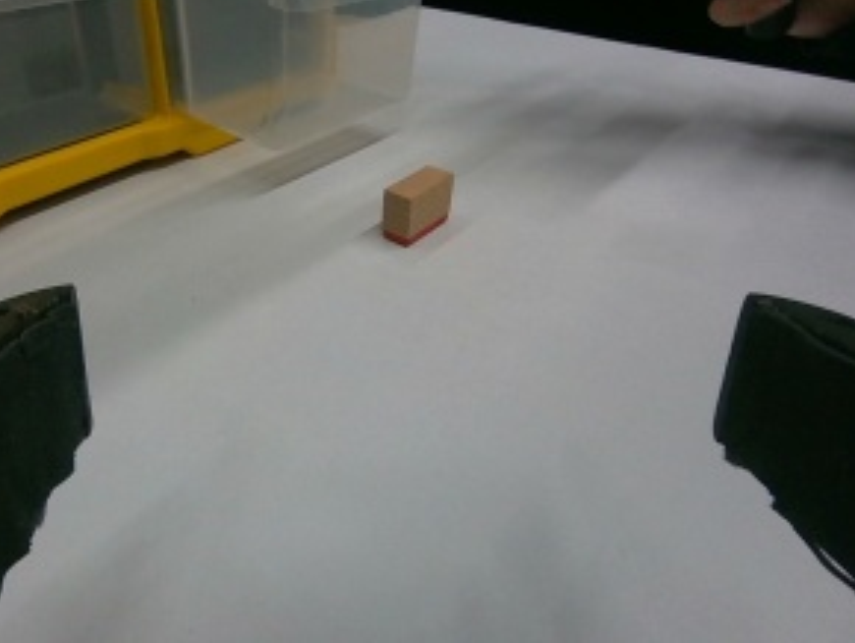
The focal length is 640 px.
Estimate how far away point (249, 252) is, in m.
0.29
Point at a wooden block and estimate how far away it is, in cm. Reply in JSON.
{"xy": [417, 196], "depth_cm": 28.2}
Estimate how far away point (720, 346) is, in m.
0.24
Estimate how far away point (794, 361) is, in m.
0.08
